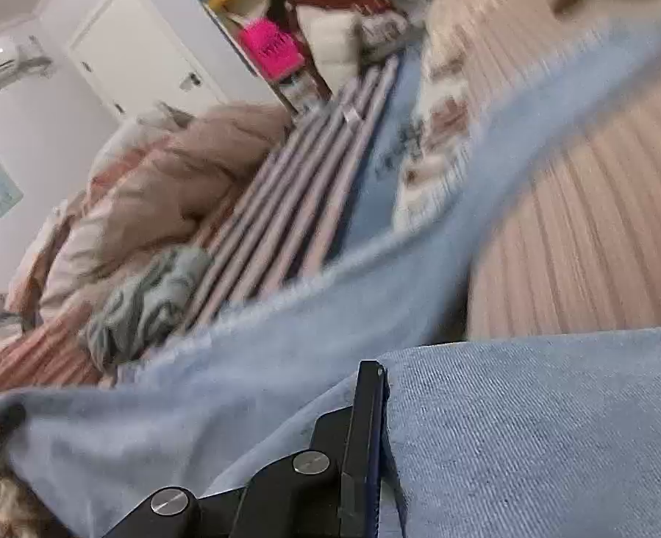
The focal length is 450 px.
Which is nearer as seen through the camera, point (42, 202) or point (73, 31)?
point (42, 202)

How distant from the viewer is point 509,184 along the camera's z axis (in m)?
0.223

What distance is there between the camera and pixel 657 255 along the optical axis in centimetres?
12.5

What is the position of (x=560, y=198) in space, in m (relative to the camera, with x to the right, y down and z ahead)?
(0.098, -0.030, 0.175)

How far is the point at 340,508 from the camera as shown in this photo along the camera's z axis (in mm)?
71

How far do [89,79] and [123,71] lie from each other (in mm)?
398

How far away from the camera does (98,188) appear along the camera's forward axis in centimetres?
101.1

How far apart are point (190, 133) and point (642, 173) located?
42.46 inches

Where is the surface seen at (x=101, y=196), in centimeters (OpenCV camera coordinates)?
(-56.8, -17.2, 100.4)

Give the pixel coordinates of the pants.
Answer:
(618,444)

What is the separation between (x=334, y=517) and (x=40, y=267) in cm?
111.8

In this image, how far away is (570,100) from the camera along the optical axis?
0.228 metres

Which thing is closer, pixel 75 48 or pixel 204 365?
pixel 204 365

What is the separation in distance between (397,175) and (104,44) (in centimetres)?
358.5

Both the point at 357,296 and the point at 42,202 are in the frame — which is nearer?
the point at 357,296

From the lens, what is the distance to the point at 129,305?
687 millimetres

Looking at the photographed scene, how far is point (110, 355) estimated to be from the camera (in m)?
0.704

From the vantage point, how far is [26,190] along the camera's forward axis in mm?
2579
